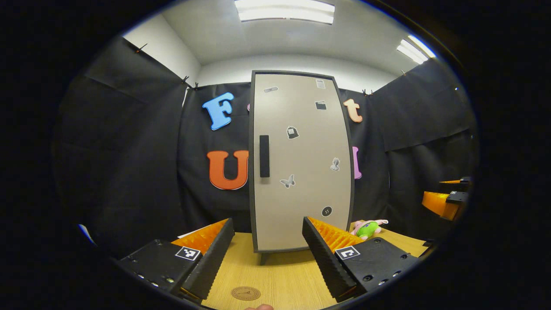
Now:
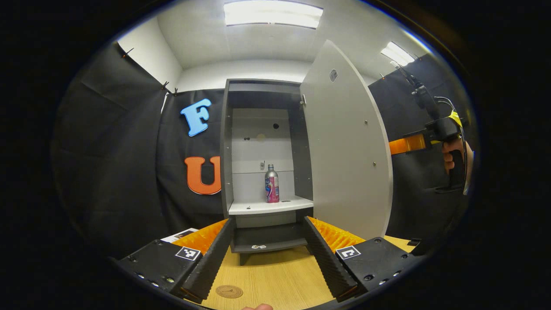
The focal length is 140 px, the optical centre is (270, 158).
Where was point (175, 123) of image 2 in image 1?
[197, 117]
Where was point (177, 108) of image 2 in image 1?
[199, 102]
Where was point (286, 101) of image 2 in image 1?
hidden
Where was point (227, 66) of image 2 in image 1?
[248, 61]
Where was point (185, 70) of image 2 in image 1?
[204, 65]
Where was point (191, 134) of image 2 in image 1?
[213, 127]
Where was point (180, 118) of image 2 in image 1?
[203, 112]
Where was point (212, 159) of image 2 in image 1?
[235, 153]
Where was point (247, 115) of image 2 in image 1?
hidden
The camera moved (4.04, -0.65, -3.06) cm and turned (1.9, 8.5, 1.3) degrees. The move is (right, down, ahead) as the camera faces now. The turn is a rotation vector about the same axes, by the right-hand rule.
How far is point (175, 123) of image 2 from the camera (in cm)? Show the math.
Match in image 1: (197, 117)
Lens distortion: too large to triangulate
Depth by eye ≈ 92.6 cm
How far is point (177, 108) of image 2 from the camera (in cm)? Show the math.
Match in image 1: (199, 102)
Lens distortion: too large to triangulate
Depth by eye ≈ 95.6 cm
